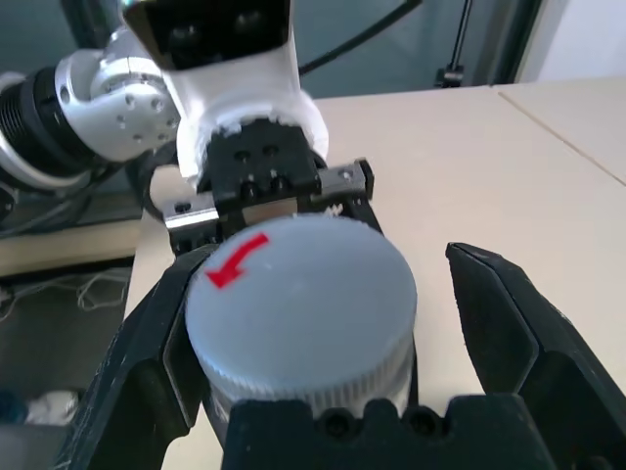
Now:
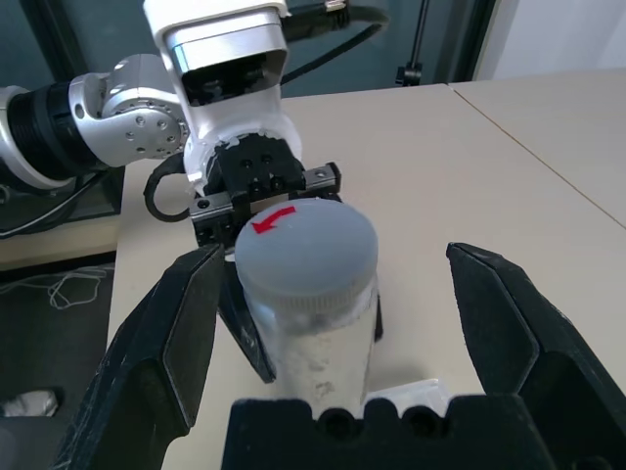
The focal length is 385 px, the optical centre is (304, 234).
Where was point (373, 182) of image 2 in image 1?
[408, 189]
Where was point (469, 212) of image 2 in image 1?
[519, 225]
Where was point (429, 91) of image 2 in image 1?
[471, 94]
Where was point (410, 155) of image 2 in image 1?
[450, 160]
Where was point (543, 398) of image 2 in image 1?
on the gripper
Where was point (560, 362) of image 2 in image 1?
on the gripper
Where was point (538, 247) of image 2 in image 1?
[602, 267]
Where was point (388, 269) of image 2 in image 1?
[425, 287]
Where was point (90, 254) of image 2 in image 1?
[118, 256]
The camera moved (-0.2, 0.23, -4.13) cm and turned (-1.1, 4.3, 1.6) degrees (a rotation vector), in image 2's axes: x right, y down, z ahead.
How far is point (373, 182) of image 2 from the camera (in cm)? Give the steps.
Match in image 1: (408, 189)
Lens distortion: small
Corrected for the turn = (408, 189) rotated by (1.1, -4.3, -1.6) degrees = (376, 180)
Parallax in x = 376 - 373 = 3 px, too small to triangulate
Depth ≈ 54.3 cm
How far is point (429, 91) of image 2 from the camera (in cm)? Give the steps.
Match in image 1: (471, 94)
Lens distortion: small
Corrected for the turn = (471, 94) rotated by (1.1, -4.3, -1.6) degrees = (435, 86)
Parallax in x = 435 - 429 = 6 px, too small to triangulate
Depth ≈ 81.0 cm
